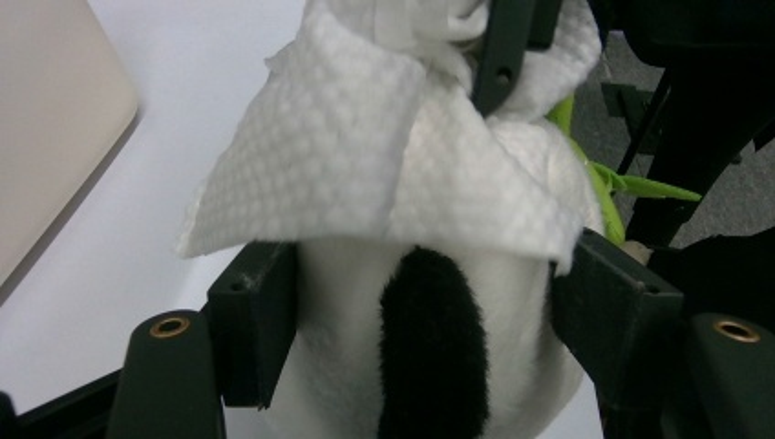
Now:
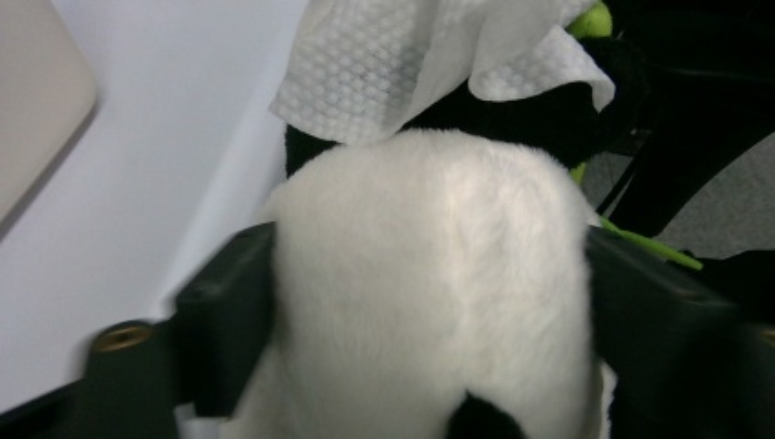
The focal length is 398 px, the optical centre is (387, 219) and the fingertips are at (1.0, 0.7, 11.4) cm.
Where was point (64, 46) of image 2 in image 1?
[111, 61]
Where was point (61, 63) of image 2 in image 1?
[108, 75]
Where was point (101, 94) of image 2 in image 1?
[142, 105]
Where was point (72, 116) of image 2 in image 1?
[117, 123]
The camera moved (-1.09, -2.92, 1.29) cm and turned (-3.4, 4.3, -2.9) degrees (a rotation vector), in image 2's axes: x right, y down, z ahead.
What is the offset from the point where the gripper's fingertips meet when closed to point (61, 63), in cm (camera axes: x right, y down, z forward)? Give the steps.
Same point in image 1: (108, 75)
Lens distortion: small
Corrected for the turn = (108, 75) rotated by (3.4, -4.3, 2.9) degrees = (62, 22)
Disparity in y = 22 − 63 = -41 px
Pixels from centre = 22 − 219 = -197 px
Depth = (focal length × move down − pixels from centre × move ahead) ÷ disparity = (398 × (-2.92) − (-197) × 1.29) ÷ (-41) = (-1162.16 − (-254.13)) ÷ (-41) = -908.03 ÷ (-41) = 22.1 cm
Right of the camera ≈ -18.3 cm
Down from the camera ≈ -8.8 cm
Offset = (right, down, depth) − fingertips = (-18.3, -8.8, 22.1) − (1.0, 0.7, 11.4) = (-19.3, -9.5, 10.7) cm
Between the fingers? no
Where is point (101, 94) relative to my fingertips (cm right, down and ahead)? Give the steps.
Same point in image 1: (142, 105)
Lens distortion: small
Corrected for the turn = (142, 105) rotated by (3.4, -4.3, 2.9) degrees = (100, 58)
Disparity in y = 58 − 94 = -36 px
Pixels from centre = 58 − 219 = -161 px
Depth = (focal length × move down − pixels from centre × move ahead) ÷ disparity = (398 × (-2.92) − (-161) × 1.29) ÷ (-36) = (-1162.16 − (-207.69)) ÷ (-36) = -954.47 ÷ (-36) = 26.5 cm
Right of the camera ≈ -19.3 cm
Down from the camera ≈ -8.4 cm
Offset = (right, down, depth) − fingertips = (-19.3, -8.4, 26.5) − (1.0, 0.7, 11.4) = (-20.3, -9.1, 15.1) cm
Between the fingers? no
